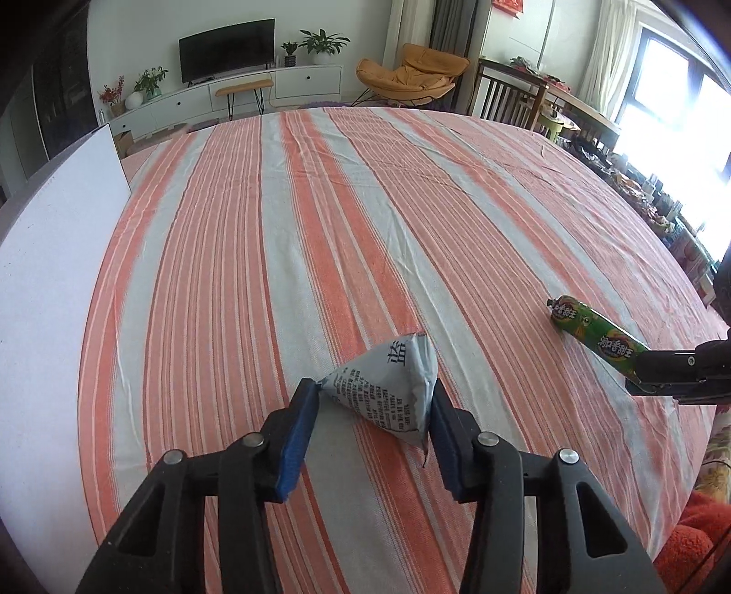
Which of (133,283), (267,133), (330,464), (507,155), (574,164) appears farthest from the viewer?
(574,164)

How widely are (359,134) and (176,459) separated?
0.389 meters

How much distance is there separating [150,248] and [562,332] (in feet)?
1.064

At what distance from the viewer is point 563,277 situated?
0.657 ft

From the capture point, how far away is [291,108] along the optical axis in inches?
75.14

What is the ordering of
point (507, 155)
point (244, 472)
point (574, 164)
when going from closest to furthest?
point (244, 472), point (507, 155), point (574, 164)

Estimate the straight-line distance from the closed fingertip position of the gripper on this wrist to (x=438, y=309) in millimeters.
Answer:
66

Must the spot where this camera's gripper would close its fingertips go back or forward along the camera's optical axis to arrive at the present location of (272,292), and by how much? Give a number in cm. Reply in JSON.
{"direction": "forward", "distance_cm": 3.0}

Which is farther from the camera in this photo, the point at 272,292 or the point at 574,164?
the point at 574,164

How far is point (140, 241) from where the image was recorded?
17.9 centimetres

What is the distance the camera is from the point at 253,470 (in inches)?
2.49

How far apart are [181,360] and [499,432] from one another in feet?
0.572

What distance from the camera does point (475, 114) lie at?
1.835m

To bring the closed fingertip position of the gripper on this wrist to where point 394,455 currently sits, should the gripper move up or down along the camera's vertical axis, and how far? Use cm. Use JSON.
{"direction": "down", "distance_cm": 2.9}

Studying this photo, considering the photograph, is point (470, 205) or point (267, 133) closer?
point (470, 205)

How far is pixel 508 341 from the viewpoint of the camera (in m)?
0.158

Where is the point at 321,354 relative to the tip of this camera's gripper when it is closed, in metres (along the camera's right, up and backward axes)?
(-0.025, 0.014, -0.011)

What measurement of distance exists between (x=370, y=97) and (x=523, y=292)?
2330 millimetres

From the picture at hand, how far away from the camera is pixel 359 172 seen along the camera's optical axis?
0.253 m

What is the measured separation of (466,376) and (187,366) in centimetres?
15.1

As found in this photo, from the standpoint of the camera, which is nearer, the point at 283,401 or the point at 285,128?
the point at 283,401

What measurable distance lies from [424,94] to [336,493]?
2.033 meters

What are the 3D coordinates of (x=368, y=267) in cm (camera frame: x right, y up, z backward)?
(-0.1, 3.0, -17.9)

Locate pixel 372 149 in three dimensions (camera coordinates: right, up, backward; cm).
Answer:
(0.3, 19.6, -29.3)

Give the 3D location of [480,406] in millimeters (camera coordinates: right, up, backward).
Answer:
(57, -48, -132)

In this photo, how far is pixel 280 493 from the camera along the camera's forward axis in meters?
0.062

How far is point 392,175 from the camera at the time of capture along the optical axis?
256 millimetres
